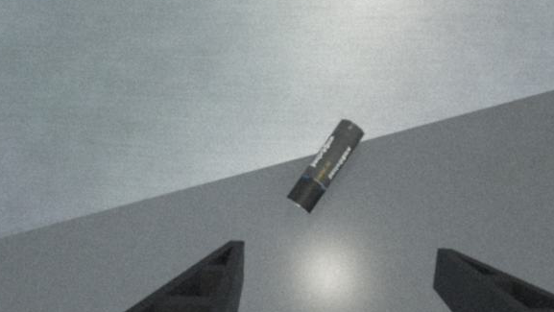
The depth at the battery near (325,165) is 16.0 centimeters.
The estimated distance from the battery near (325,165) to the surface at (271,191) is 3.4 centimeters.
Along the camera's viewing axis, the surface at (491,203) is 16.1 centimeters out.
